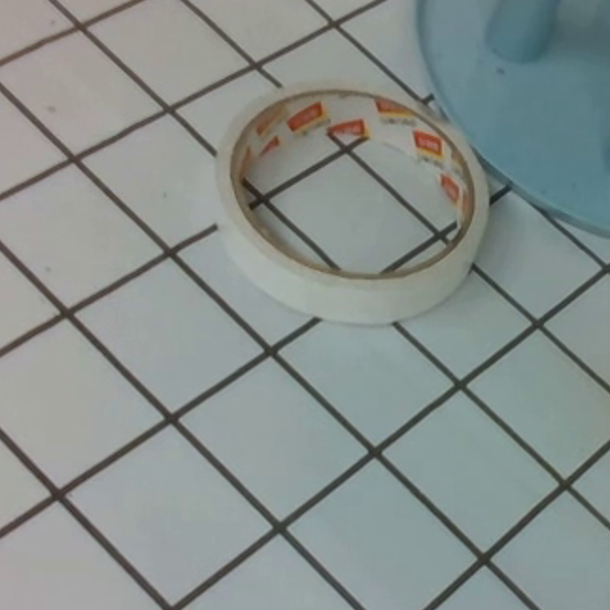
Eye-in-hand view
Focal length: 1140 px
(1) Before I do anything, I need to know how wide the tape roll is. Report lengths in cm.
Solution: 8.9
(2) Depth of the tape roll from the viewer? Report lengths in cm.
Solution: 39.3
